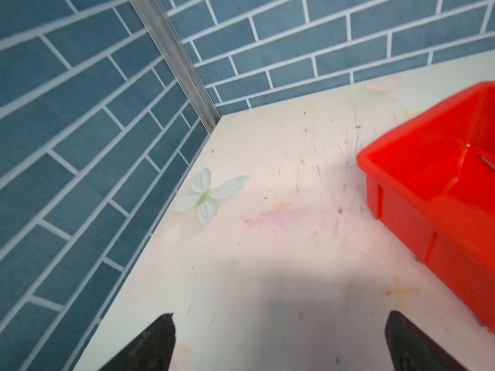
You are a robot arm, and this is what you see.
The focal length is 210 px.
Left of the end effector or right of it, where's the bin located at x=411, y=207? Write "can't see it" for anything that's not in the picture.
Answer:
Easy: right.
